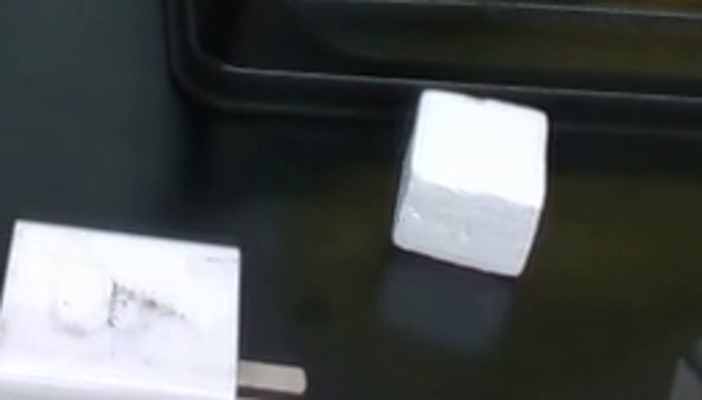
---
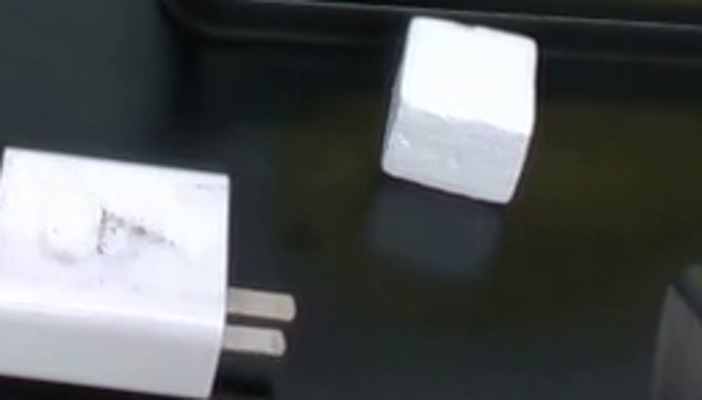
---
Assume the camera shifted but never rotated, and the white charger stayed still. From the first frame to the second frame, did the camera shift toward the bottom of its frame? yes
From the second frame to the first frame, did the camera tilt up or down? up
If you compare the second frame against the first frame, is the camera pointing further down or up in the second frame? down
